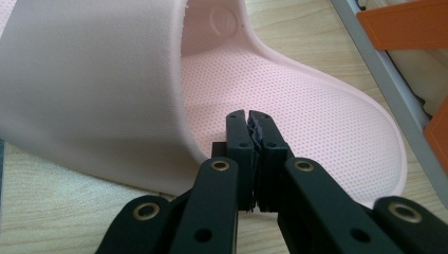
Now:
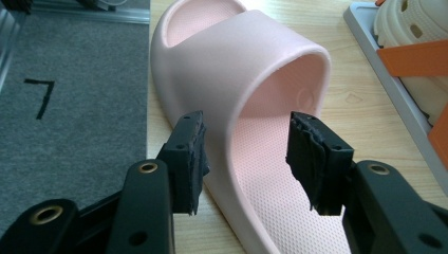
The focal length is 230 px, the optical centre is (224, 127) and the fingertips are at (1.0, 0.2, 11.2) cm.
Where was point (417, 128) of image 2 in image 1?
[410, 121]
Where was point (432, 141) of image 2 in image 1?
[430, 139]
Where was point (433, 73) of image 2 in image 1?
[435, 45]
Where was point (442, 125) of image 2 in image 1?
[442, 118]
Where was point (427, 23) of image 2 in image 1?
out of view
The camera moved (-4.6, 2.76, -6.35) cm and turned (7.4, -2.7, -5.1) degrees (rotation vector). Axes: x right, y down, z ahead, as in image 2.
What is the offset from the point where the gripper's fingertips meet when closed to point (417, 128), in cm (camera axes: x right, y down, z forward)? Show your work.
Same point in image 1: (410, 121)
Lens distortion: small
Corrected for the turn = (410, 121) rotated by (-7.4, 2.7, 5.1) degrees = (429, 169)
Parallax in y = 169 - 128 = 41 px
Pixels from centre = 169 - 127 = 42 px
Depth = (focal length * move down - pixels from centre * move ahead) / parallax = (230 * 2.76 - 42 * (-6.35)) / 41 = (634.8 - (-266.7)) / 41 = 901.5 / 41 = 22.0 cm
Right of the camera ~ 18.7 cm
Down from the camera ~ 0.1 cm
Offset = (right, down, depth) - fingertips = (18.7, 0.1, 22.0) - (1.0, 0.2, 11.2) = (17.7, -0.1, 10.8) cm
Would closing now pinch that exact spot? no
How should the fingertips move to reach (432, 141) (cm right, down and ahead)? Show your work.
Same point in image 1: (430, 139)
Lens distortion: small
Corrected for the turn = (430, 139) rotated by (-7.4, 2.7, 5.1) degrees = (452, 191)
Parallax in y = 191 - 141 = 50 px
Pixels from centre = 191 - 127 = 64 px
Depth = (focal length * move down - pixels from centre * move ahead) / parallax = (230 * 2.76 - 64 * (-6.35)) / 50 = (634.8 - (-406.4)) / 50 = 1041.2 / 50 = 20.8 cm
Right of the camera ~ 19.1 cm
Down from the camera ~ 1.3 cm
Offset = (right, down, depth) - fingertips = (19.1, 1.3, 20.8) - (1.0, 0.2, 11.2) = (18.1, 1.1, 9.6) cm
Would closing now pinch that exact spot? no
